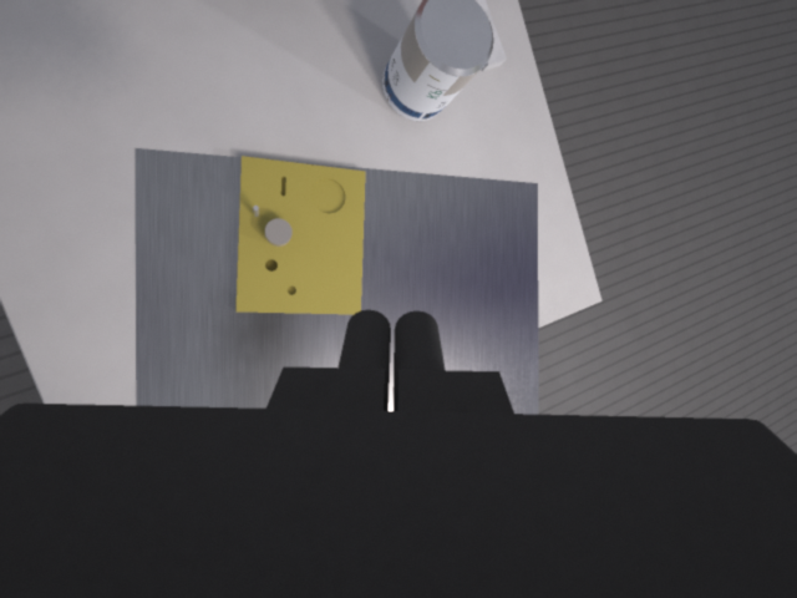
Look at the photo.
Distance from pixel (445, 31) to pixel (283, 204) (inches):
8 inches
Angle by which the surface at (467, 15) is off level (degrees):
0°
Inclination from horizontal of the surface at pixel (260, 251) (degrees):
0°
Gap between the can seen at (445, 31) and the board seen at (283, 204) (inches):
3 inches
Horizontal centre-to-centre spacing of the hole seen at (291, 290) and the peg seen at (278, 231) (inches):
2 inches
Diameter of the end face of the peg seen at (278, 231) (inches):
1 inch
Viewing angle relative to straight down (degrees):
18°
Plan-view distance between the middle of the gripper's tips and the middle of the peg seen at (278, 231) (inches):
3 inches
